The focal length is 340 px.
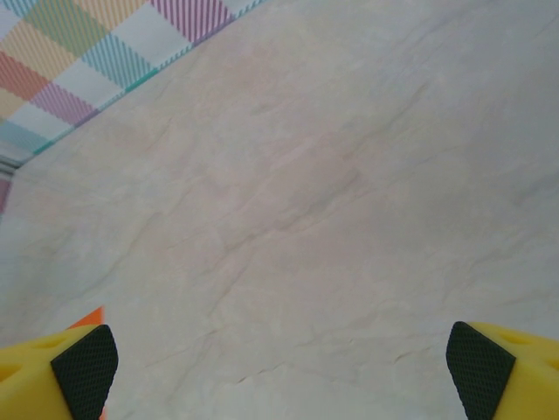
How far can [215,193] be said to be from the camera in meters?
0.396

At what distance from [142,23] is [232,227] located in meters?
0.374

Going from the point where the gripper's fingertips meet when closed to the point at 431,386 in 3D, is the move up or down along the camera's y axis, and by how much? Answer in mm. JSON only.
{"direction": "down", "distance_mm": 80}

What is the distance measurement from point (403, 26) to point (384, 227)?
0.202 metres

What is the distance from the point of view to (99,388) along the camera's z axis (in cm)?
8.5

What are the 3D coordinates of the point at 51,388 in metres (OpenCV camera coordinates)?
(-0.045, 0.036, 0.069)

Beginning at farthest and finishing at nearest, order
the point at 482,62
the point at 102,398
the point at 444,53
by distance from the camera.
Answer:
the point at 444,53, the point at 482,62, the point at 102,398

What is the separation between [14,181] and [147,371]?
66.7 centimetres

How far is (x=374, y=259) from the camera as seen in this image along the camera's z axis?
0.892 ft

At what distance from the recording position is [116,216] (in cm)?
49.5

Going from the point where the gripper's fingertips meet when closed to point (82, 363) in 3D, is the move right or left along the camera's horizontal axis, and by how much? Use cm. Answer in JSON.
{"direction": "left", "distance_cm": 4.6}

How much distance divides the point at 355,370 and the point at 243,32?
43.7 cm

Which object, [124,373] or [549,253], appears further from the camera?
[124,373]

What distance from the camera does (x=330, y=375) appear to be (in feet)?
0.855

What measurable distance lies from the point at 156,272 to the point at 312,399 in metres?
0.235

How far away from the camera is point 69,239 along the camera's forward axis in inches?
21.69

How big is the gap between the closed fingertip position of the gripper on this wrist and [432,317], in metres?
0.183

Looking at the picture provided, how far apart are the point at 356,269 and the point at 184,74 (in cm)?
40.8

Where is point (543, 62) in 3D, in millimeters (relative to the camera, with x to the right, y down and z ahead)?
(198, -109, 251)

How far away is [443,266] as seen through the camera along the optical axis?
0.797ft

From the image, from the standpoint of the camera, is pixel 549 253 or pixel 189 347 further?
pixel 189 347

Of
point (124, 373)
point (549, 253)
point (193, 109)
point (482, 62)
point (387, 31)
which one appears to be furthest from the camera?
point (193, 109)

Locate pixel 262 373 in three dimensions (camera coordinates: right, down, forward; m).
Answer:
(-0.011, 0.138, 0.292)

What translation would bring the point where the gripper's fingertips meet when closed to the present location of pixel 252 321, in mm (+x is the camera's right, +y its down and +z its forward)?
(-22, 66, 221)

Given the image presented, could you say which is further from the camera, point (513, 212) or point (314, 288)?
point (314, 288)

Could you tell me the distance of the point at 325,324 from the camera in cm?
27.6

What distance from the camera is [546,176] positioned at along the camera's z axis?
0.227 meters
